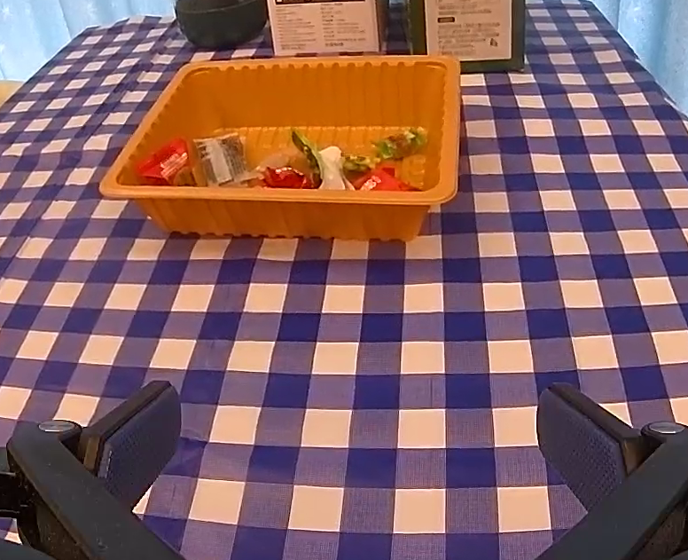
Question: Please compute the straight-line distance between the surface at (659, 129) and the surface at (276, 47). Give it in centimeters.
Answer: 47.1cm.

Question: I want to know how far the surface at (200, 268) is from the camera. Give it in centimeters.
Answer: 51.0cm.

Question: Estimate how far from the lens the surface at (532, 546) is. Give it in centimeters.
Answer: 31.9cm.

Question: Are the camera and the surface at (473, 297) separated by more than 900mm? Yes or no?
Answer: No.

